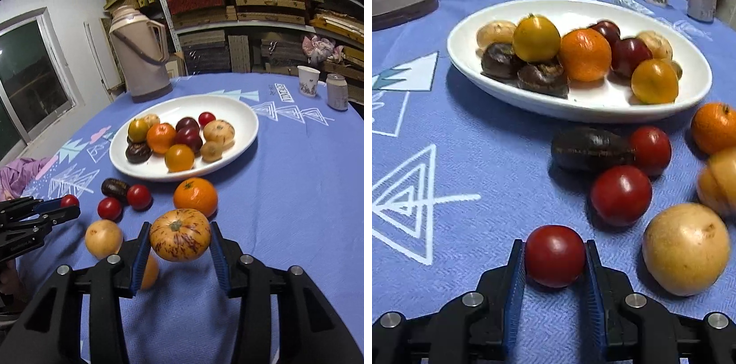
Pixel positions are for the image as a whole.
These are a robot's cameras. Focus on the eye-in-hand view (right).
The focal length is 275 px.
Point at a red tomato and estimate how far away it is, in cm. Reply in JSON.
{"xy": [554, 261], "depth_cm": 10.8}
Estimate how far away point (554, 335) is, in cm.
10.9
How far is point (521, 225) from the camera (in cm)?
14.5
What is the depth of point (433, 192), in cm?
15.4
